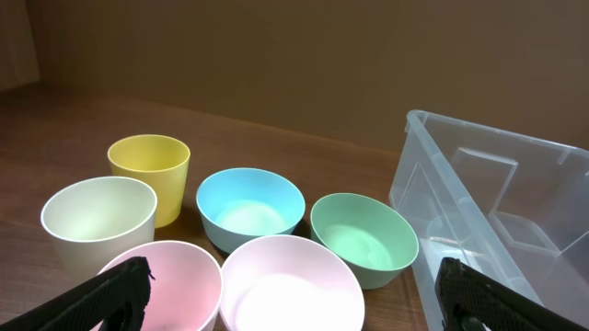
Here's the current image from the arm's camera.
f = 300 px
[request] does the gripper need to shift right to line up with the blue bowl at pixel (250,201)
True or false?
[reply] False.
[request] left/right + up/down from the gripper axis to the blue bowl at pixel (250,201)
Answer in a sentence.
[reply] In gripper coordinates, pointing the fingers straight at the blue bowl at pixel (250,201) calls for a shift of 58 millimetres to the left and 140 millimetres down.
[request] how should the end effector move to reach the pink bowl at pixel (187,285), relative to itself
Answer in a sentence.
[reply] You'd move 79 millimetres to the left, 103 millimetres down and 87 millimetres forward.
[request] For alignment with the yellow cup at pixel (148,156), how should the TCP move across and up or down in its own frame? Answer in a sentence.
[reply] In gripper coordinates, pointing the fingers straight at the yellow cup at pixel (148,156) calls for a shift of 165 millimetres to the left and 66 millimetres down.
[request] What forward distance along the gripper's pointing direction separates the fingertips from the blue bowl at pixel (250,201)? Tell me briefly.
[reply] Roughly 257 millimetres ahead of the tips.
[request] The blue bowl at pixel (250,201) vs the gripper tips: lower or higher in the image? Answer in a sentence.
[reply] In the image, the blue bowl at pixel (250,201) appears higher than the gripper tips.
